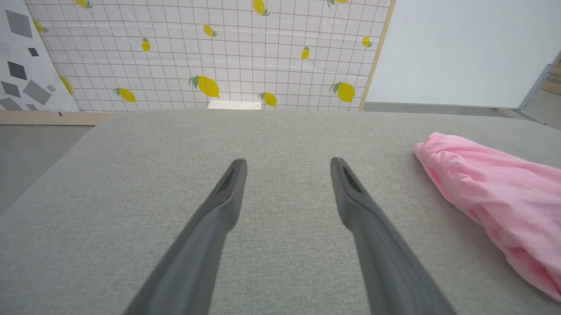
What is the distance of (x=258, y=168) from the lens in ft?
0.897

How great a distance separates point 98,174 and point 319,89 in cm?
74.3

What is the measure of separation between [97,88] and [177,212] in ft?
2.778

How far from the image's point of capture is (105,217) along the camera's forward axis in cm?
21.4

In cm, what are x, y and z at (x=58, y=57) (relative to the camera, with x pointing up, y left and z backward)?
(31.7, 75.0, -70.3)

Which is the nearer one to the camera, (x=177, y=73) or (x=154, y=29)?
(x=154, y=29)

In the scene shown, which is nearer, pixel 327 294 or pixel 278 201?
pixel 327 294

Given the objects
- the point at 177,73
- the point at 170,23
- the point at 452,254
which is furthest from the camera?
the point at 177,73

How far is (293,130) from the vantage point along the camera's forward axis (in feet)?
1.159

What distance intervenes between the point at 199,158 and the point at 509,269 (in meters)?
0.347

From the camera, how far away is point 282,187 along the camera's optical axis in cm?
25.1

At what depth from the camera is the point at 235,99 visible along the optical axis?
84.4cm

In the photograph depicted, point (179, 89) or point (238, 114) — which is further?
point (179, 89)

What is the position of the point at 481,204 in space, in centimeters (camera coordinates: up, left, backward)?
(-5.2, -19.3, -19.8)

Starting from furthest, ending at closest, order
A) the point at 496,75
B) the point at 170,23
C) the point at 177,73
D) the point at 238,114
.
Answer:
the point at 496,75 > the point at 177,73 > the point at 170,23 > the point at 238,114

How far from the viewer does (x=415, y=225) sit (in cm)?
22.0

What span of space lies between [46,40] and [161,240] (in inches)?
36.10

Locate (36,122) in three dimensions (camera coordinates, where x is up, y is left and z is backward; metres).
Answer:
(0.111, 0.996, -0.845)

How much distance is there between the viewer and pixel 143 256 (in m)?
0.185

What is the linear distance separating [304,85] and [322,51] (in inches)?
5.23

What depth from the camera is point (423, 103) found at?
108.5 cm

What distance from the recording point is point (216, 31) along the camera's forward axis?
2.288ft

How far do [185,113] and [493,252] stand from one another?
17.86 inches
